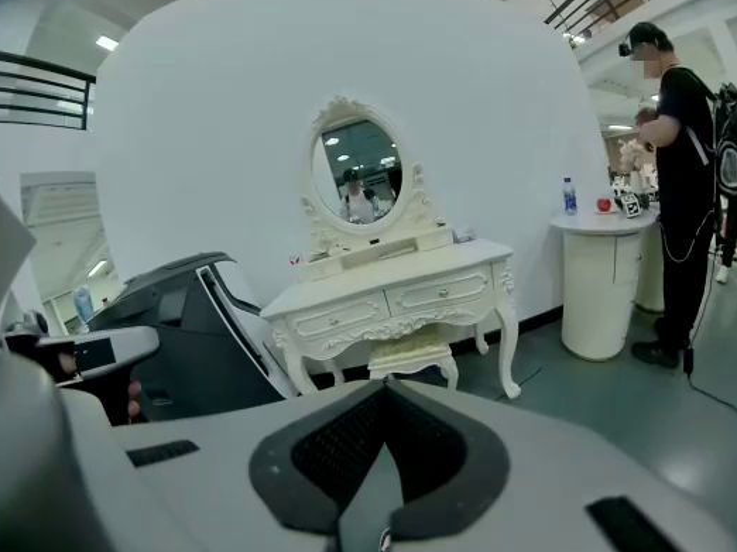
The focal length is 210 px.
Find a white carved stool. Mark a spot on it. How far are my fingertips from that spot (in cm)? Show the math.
Where the fingertips would meet: pixel (368, 379), depth ≈ 10.7 cm
White carved stool: pixel (408, 355), depth ≈ 84.0 cm
Ahead = object depth - fingertip depth = 84.0 - 10.7 = 73.3 cm
Right of the fingertips ≈ 11.6 cm
Down from the fingertips ≈ 25.6 cm
Straight-line distance = sqrt(ahead^2 + right^2 + down^2) = sqrt(73.3^2 + 11.6^2 + 25.6^2) = 78.5 cm
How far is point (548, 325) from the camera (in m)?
1.265
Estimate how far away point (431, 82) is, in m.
0.826
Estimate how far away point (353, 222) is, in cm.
105.8
